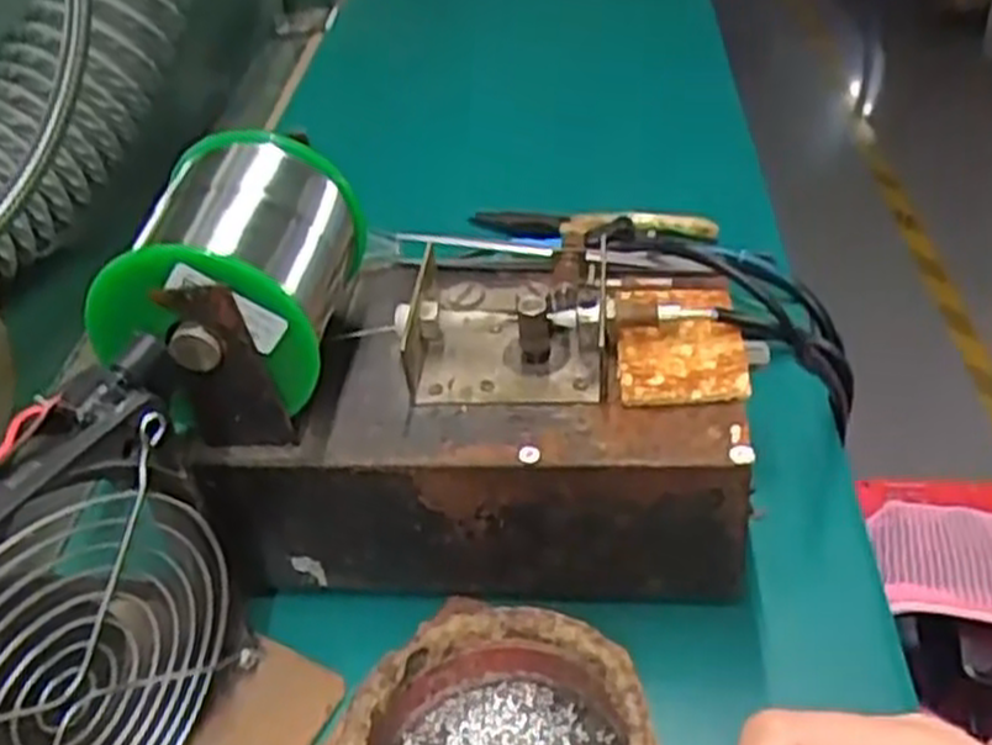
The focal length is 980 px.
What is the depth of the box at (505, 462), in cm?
35.3
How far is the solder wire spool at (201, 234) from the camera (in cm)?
31.9
